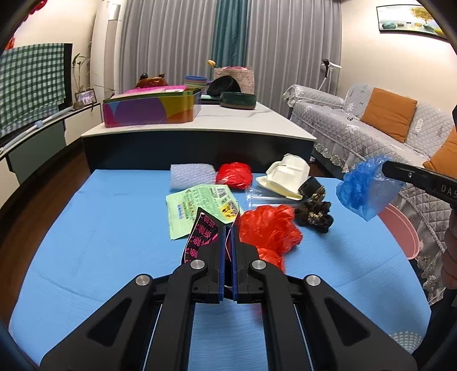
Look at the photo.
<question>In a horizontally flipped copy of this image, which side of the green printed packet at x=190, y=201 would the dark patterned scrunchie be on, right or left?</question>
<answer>left</answer>
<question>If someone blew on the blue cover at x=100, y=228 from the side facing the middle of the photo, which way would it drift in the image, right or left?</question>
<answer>left</answer>
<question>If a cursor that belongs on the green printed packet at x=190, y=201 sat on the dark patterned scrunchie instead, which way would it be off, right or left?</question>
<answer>right</answer>
